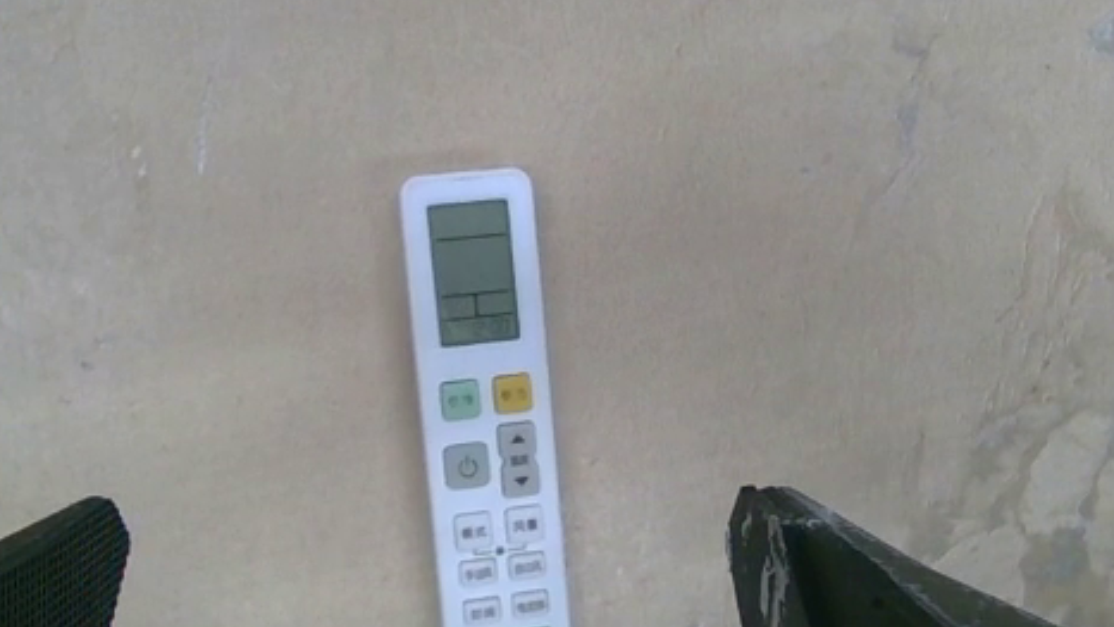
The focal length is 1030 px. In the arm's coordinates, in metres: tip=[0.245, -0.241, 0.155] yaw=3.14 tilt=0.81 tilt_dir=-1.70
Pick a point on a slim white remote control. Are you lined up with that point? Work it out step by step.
Slim white remote control: pixel (468, 210)
Where the gripper would land if it went straight down: (393, 402)
Gap right in the picture ~ 0.019 m
Gap up in the picture ~ 0.052 m
Picture right, in the arm's axes = (cos(yaw), sin(yaw)) = (cos(3.14), sin(3.14)) = (-1.000, 0.002)
Picture up, in the arm's axes = (-sin(yaw), cos(yaw)) = (-0.002, -1.000)
Move = gap right * picture right + gap up * picture up = 0.019 * (-1.000, 0.002) + 0.052 * (-0.002, -1.000) = (-0.019, -0.052) m
New position = tip + move = (0.245, -0.241) + (-0.019, -0.052) = (0.226, -0.293) m
Distance to move = sqrt((-0.019)**2 + (-0.052)**2) = 0.055 m
Lined up (within 0.02 m)? 0.055 >= 0.02, so no
